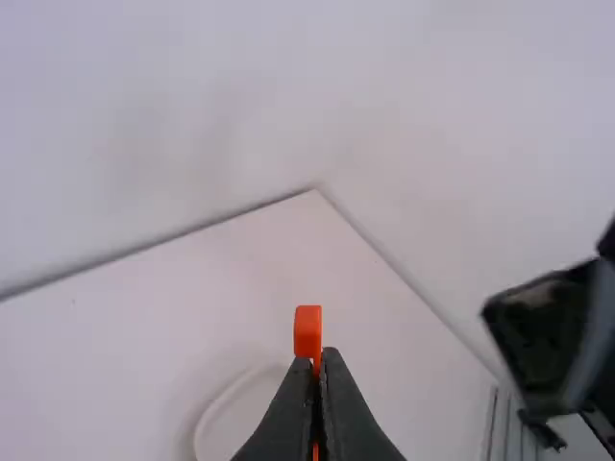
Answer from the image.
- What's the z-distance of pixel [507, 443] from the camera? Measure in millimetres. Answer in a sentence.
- The estimated depth of pixel [507, 443] from the camera is 757 mm.
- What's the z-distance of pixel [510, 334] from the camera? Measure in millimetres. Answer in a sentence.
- The estimated depth of pixel [510, 334] from the camera is 180 mm.
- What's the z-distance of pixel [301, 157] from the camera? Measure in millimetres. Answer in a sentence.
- The estimated depth of pixel [301, 157] from the camera is 829 mm.
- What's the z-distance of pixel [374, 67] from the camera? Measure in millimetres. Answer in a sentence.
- The estimated depth of pixel [374, 67] from the camera is 747 mm.
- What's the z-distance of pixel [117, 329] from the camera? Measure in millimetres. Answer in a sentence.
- The estimated depth of pixel [117, 329] from the camera is 480 mm.
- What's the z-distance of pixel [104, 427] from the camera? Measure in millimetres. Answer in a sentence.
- The estimated depth of pixel [104, 427] from the camera is 401 mm.
